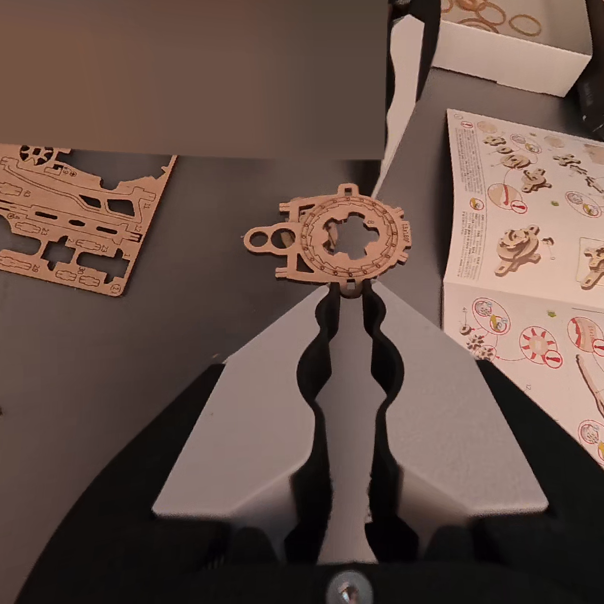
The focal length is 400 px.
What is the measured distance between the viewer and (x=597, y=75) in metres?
0.267

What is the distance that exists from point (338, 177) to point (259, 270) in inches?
3.26

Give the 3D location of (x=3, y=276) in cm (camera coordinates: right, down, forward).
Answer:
(-14.4, -1.1, 21.9)

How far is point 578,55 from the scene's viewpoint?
10.49 inches

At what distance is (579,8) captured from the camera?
30.0 centimetres

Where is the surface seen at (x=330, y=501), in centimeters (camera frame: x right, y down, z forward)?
(1.4, 8.9, 17.1)

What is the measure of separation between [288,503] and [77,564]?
0.031 m

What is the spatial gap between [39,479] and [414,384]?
0.561 ft

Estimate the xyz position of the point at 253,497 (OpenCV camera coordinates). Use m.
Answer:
(-0.007, 0.033, 0.066)

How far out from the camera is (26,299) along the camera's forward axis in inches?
8.43

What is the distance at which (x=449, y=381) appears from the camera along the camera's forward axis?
0.277 ft

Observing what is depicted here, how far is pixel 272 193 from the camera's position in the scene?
248mm

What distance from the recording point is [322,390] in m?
0.195

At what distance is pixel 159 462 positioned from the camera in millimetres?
75

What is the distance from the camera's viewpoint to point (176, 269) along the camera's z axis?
0.223 m
